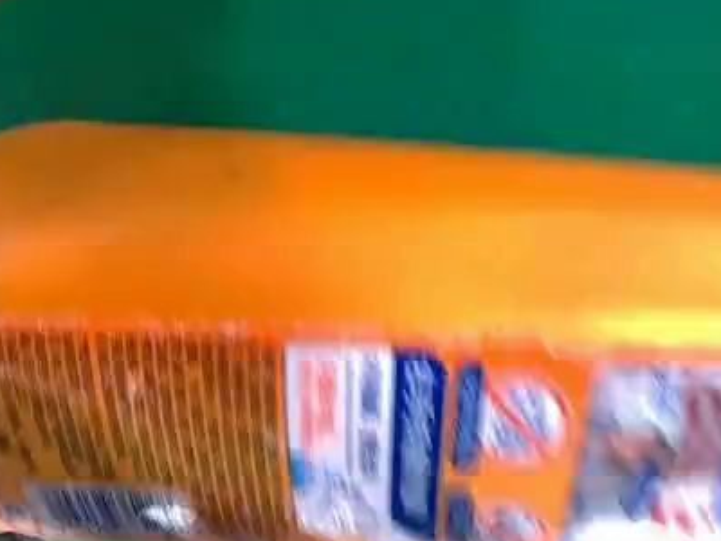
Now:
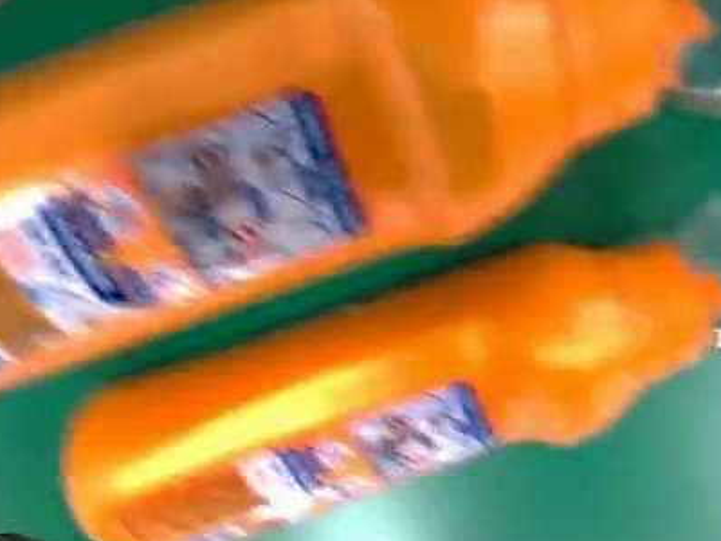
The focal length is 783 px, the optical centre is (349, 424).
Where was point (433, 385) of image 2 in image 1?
out of view
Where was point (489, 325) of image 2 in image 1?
out of view
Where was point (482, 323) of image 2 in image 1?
out of view
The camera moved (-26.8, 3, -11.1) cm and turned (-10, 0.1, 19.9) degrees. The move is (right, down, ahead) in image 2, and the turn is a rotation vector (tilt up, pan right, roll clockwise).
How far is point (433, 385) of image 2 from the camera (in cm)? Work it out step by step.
Same point in image 1: out of view, so can't triangulate
Estimated depth ~ 29.1 cm
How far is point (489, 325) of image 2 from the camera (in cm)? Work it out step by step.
Same point in image 1: out of view, so can't triangulate
Estimated depth ~ 28.1 cm
